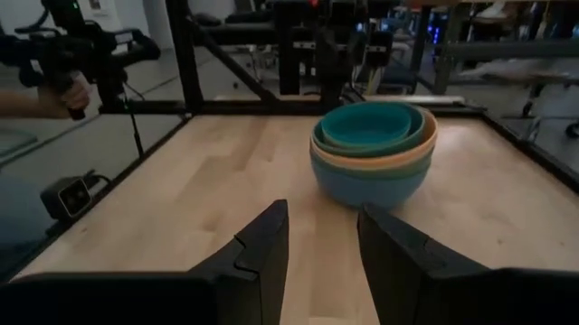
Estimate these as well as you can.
L/R of the yellow bowl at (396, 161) w.r.t. gripper: right
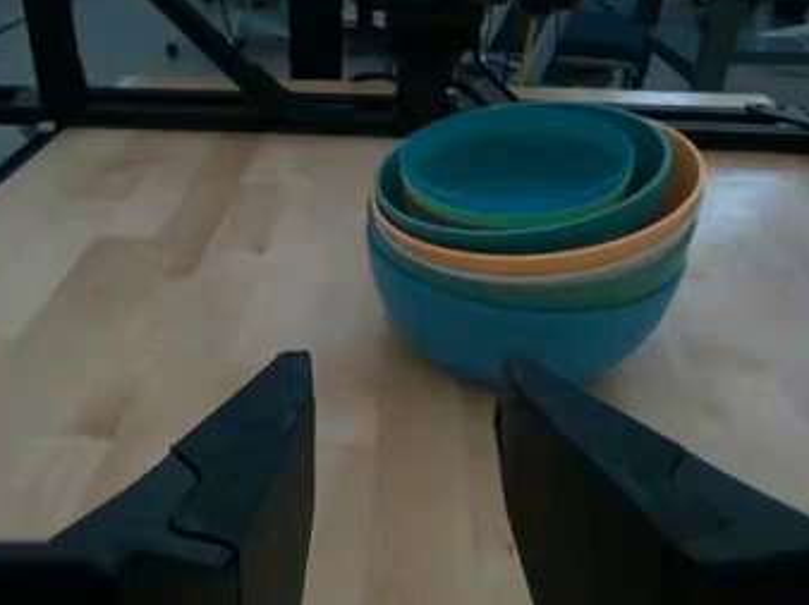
L/R of the yellow bowl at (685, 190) w.r.t. gripper: right
